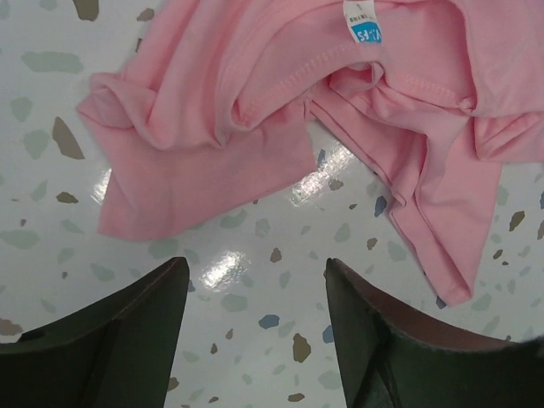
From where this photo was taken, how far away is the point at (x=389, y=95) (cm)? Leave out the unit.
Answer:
22.4
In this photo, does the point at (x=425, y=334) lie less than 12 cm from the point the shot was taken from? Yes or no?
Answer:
yes
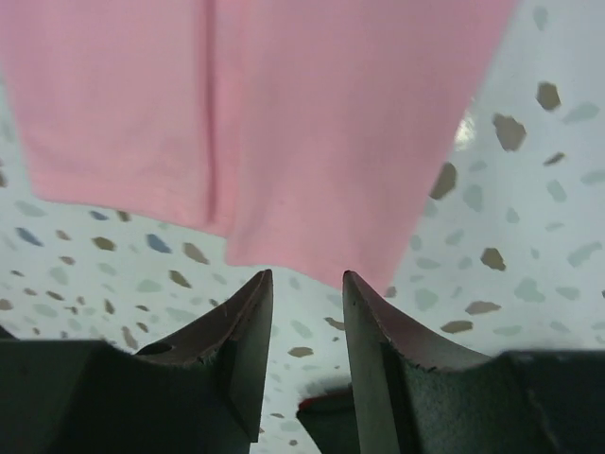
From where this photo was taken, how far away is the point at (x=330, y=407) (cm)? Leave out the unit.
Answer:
29.9
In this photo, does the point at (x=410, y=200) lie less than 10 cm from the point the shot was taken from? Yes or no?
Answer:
no
